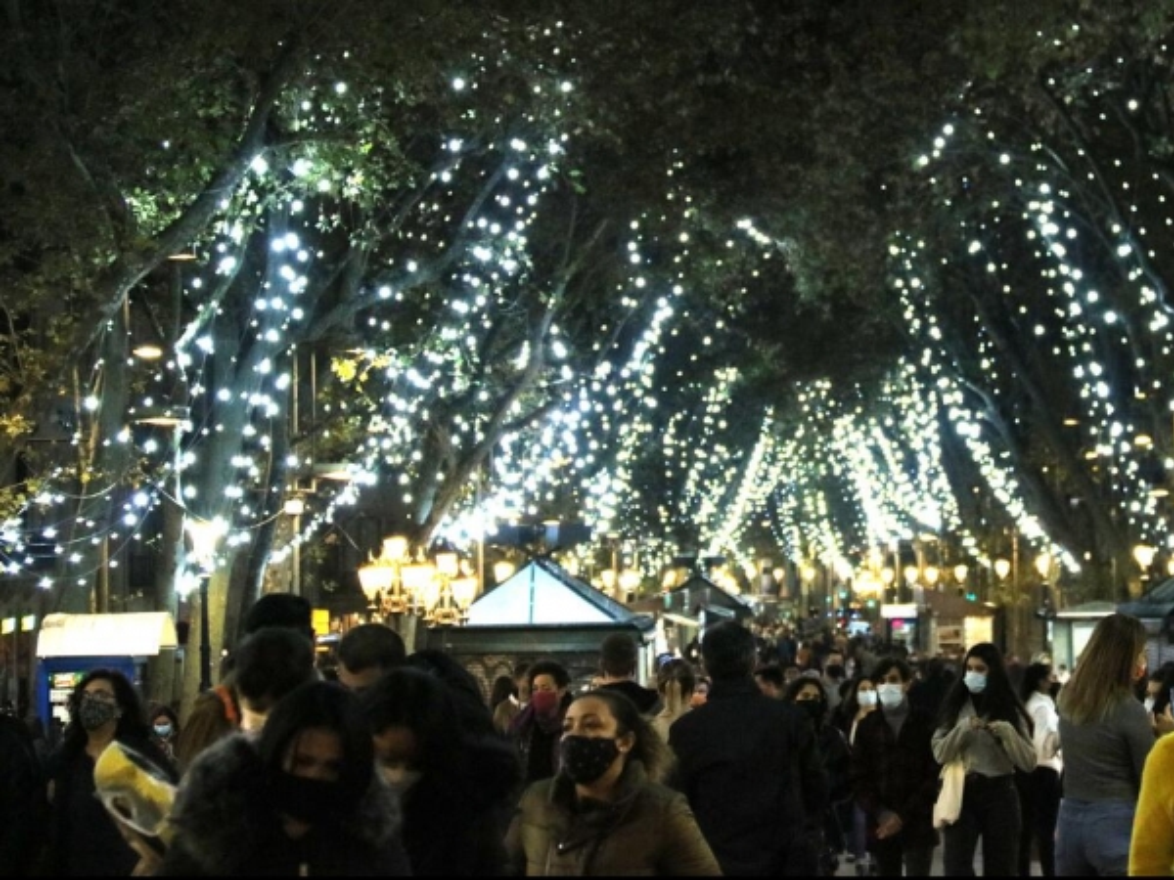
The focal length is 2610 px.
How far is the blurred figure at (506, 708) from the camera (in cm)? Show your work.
Endpoints: (504, 675), (505, 733)
Physical span ≈ 36.9 cm
Span in pixels = sqrt((505 - 504)^2 + (733 - 675)^2) = 58 px
Distance = focal length * physical span / span in pixels = 2610 * 36.9 / 58 = 1660.5 cm
